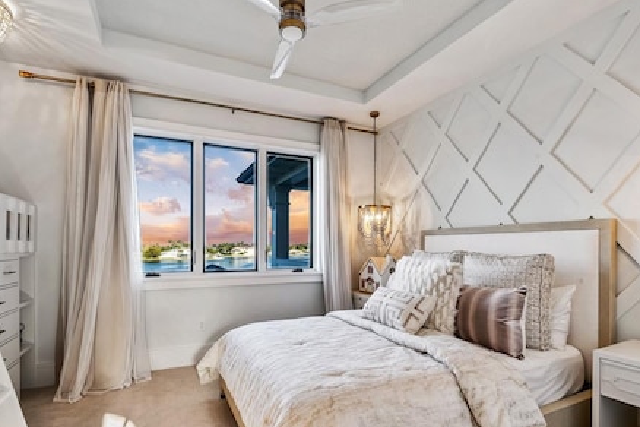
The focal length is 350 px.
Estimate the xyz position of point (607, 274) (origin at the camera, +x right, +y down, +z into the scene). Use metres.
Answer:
(1.75, 0.38, 2.08)

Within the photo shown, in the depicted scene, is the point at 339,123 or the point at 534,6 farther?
the point at 339,123

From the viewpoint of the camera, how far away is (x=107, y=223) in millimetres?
2968

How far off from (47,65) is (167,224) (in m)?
1.61

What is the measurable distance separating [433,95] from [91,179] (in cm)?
322

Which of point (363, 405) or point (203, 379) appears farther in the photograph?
point (203, 379)

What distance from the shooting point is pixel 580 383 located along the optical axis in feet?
6.58

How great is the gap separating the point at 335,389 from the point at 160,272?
8.74 ft

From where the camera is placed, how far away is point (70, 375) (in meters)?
2.66

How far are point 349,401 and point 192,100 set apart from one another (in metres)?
3.25

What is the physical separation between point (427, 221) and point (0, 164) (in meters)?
3.82

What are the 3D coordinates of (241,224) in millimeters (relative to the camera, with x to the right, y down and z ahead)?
(-876, 147, 3888)

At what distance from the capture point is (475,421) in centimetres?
146

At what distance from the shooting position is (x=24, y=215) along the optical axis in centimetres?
277

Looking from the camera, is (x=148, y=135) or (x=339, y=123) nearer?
(x=148, y=135)

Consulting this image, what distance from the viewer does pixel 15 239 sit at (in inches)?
102

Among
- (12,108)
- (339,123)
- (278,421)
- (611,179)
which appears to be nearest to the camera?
(278,421)

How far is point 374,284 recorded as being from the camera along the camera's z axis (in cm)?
372

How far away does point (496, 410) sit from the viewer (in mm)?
1470

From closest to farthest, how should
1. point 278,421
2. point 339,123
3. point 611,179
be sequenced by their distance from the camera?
point 278,421 → point 611,179 → point 339,123

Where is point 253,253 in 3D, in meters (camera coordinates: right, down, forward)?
(-0.75, 0.47, 3.87)

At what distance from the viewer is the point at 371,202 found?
4.38 meters

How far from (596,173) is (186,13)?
2.99m
